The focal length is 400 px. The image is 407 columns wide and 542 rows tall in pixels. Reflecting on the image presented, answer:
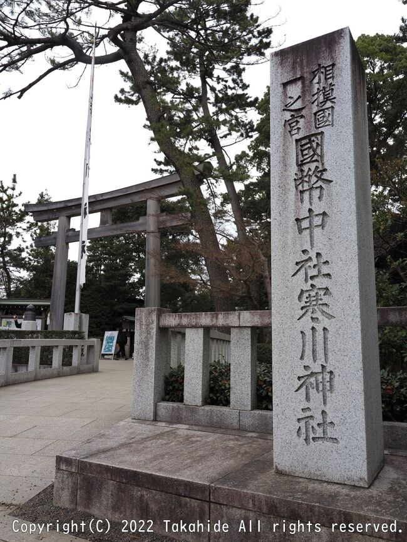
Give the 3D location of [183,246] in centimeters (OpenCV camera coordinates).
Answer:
(-57, -68, 1106)

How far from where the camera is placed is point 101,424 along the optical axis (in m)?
4.59

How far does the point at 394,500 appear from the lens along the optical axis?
2.12 m

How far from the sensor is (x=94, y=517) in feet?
8.71

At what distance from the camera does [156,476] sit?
2.49 metres

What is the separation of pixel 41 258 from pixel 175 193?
1807 cm

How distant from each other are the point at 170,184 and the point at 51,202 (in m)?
5.80

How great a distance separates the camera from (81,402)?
5.84 metres

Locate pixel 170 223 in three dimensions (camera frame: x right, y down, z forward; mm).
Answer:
(-1068, -1545, 12922)

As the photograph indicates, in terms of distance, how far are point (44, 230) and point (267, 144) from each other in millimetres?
19016

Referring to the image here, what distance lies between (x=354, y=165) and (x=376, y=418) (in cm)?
170

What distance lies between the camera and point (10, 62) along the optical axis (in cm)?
1248

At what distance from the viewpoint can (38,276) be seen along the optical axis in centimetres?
2742

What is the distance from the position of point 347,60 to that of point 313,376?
2.18m

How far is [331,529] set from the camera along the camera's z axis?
2000mm

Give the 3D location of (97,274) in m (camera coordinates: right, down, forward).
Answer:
(-7.07, 0.21, 26.66)

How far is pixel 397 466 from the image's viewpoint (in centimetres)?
268

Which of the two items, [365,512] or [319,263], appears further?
[319,263]

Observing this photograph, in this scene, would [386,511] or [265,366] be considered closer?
[386,511]

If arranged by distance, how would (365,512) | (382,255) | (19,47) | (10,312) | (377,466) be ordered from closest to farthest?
1. (365,512)
2. (377,466)
3. (382,255)
4. (19,47)
5. (10,312)

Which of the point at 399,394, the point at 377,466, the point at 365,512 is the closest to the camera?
the point at 365,512

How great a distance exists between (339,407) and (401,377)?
1622mm
